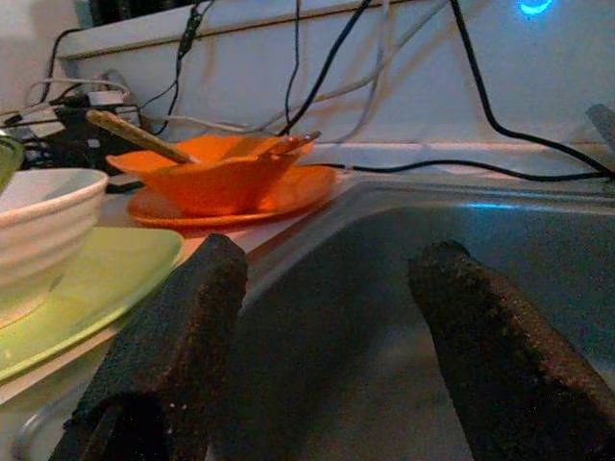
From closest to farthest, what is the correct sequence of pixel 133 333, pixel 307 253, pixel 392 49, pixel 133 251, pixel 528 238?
pixel 133 333
pixel 133 251
pixel 307 253
pixel 528 238
pixel 392 49

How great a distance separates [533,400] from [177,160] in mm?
273

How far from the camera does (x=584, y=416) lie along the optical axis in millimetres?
54

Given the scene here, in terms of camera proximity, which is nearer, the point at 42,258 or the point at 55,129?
the point at 42,258

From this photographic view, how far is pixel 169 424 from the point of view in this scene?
0.189 feet

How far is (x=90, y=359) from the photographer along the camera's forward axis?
167 mm

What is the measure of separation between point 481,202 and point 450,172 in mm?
85

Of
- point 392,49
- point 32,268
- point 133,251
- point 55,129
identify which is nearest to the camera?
point 32,268

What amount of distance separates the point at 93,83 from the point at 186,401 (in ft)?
2.41

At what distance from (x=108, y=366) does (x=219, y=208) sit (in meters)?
0.28

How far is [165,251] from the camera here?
0.24 metres

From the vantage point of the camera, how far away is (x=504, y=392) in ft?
0.22

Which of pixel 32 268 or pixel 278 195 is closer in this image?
pixel 32 268

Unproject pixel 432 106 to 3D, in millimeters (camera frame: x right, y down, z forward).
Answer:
(137, -131, 420)

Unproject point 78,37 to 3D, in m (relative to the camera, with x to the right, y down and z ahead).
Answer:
(-0.393, -0.323, 0.655)

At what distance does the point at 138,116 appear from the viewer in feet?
2.00

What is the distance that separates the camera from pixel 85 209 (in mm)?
187

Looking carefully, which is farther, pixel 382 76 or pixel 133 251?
pixel 382 76

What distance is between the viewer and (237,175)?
1.002 ft

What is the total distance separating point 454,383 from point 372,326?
0.28 meters

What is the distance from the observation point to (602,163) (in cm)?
35.6

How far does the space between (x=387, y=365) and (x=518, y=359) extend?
12.89 inches

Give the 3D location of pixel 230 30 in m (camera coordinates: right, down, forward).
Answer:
(-0.103, -0.259, 0.506)
